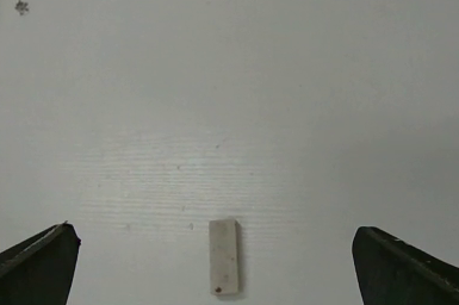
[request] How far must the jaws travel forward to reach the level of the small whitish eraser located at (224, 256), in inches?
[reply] 3.7
